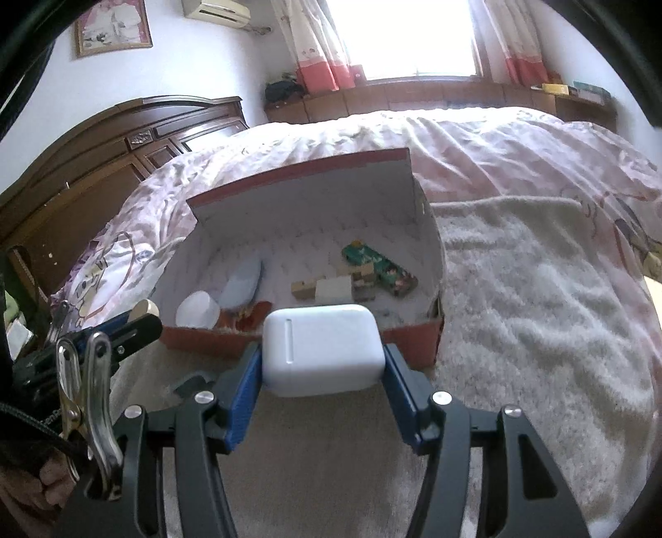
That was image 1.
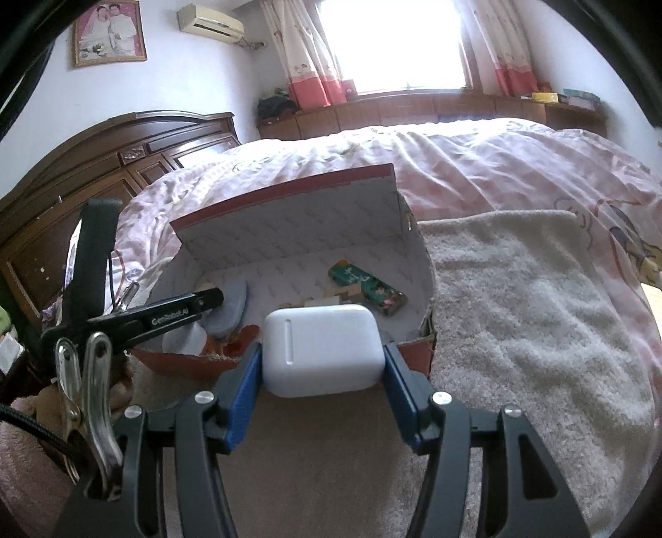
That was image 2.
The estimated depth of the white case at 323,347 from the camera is 4.1 inches.
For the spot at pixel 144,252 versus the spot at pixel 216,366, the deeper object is the spot at pixel 144,252.
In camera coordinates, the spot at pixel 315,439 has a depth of 5.7 inches.
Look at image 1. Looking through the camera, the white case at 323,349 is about 4.0 inches away.
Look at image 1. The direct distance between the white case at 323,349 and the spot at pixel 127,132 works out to 55.9 inches.
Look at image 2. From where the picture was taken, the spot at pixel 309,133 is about 81.3 inches away.
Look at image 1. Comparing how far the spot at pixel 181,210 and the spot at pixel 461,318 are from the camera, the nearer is the spot at pixel 461,318.
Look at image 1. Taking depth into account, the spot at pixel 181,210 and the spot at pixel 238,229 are 14.9 inches apart.
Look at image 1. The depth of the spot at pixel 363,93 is 68.7 inches.
